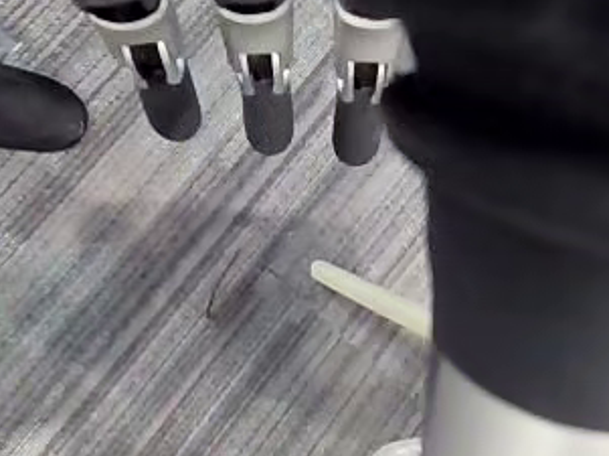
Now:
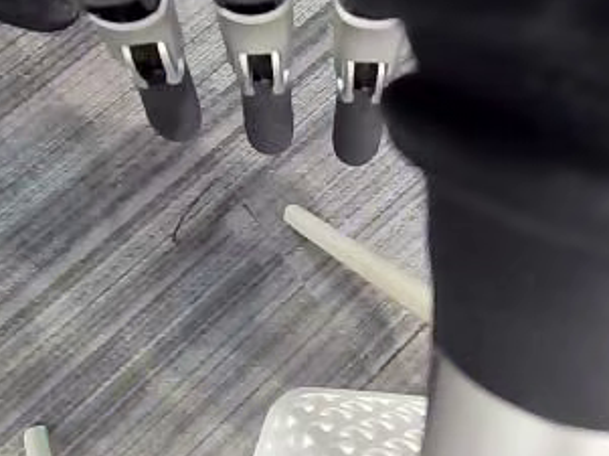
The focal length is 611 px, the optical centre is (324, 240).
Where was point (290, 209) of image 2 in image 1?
[315, 265]
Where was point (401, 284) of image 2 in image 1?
hidden
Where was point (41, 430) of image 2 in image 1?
out of view
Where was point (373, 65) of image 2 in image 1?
on the gripper
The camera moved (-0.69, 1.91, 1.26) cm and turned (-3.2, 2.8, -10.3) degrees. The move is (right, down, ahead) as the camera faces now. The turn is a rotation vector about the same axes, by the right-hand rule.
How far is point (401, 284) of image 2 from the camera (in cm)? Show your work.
Same point in image 1: hidden, so can't triangulate
Depth by eye ≈ 46.2 cm
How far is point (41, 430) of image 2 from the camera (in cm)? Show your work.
Same point in image 1: out of view, so can't triangulate
Depth by eye ≈ 59.6 cm
